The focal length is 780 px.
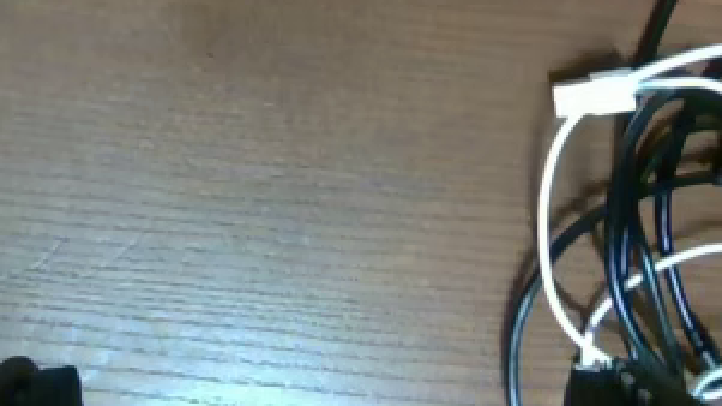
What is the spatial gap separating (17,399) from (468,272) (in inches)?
7.62

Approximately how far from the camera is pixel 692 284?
286 millimetres

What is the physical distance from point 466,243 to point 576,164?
0.047m

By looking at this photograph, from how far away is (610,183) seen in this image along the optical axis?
0.886 feet

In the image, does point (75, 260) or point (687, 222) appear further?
point (687, 222)

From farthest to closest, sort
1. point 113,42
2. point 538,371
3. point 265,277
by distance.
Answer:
point 538,371, point 265,277, point 113,42

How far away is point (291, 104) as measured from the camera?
249 mm

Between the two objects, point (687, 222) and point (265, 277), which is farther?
point (687, 222)

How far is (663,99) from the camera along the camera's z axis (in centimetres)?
26.5

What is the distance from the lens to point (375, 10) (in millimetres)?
249

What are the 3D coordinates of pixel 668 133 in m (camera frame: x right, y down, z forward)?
(0.105, -0.024, 0.271)

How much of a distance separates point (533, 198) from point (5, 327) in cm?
17.7

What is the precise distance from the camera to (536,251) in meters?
0.272

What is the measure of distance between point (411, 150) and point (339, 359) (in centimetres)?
7.4

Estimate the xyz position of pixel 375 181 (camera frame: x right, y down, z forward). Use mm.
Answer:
(4, -8, 258)

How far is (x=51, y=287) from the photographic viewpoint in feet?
0.805

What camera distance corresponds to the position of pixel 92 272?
24.7 cm

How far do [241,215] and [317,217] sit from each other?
25mm

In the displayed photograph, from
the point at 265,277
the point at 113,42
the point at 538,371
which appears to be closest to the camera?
the point at 113,42

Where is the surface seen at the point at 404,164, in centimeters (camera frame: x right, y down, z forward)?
(1.4, -1.3, 25.9)

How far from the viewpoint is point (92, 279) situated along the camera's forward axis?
0.811ft

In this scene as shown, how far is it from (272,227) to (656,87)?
0.136m
